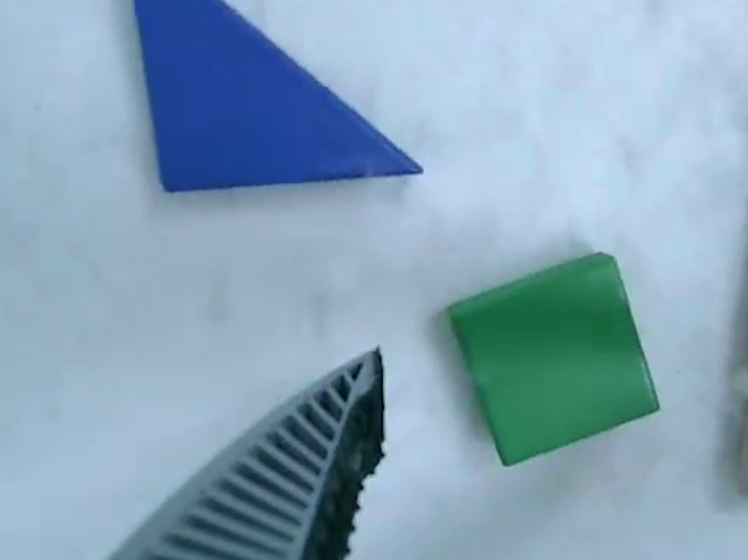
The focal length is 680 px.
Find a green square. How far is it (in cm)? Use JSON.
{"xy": [551, 359], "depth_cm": 14.0}
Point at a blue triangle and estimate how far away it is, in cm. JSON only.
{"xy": [236, 98], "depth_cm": 12.6}
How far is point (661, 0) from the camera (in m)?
0.139
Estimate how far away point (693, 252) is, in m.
0.148
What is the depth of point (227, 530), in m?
0.085
